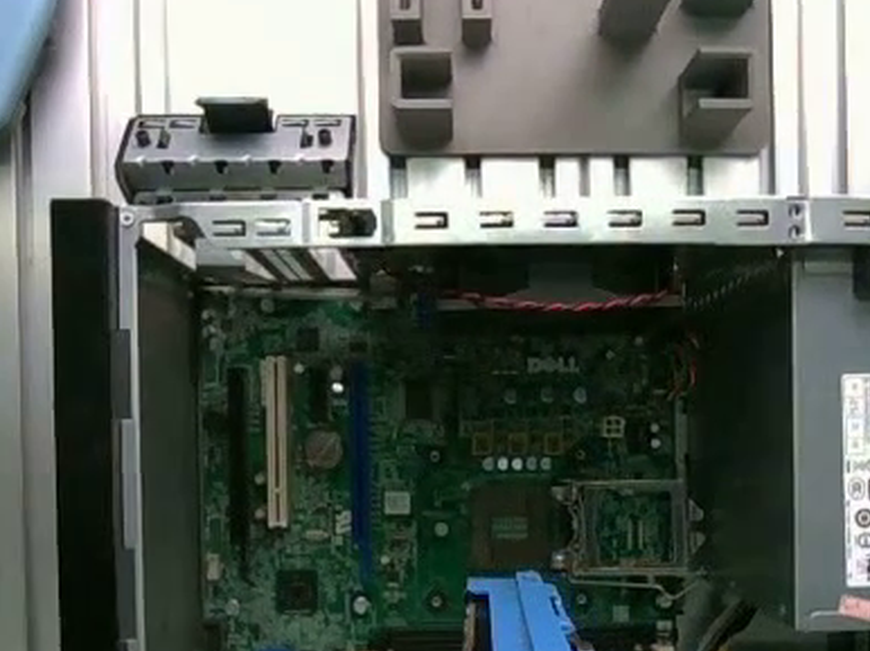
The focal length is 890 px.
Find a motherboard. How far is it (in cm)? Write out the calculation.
Location: (402, 449)
Opposite edges: (203, 524), (694, 511)
Apparent span = √((694 − 203)² + (524 − 511)²) = 491 px
Actual span ≈ 24.9 cm
Distance = focal length × actual span / apparent span = 890 × 24.9 / 491 = 45.1 cm
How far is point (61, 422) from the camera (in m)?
0.30
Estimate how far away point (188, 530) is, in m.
0.44
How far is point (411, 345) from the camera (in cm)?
46.0
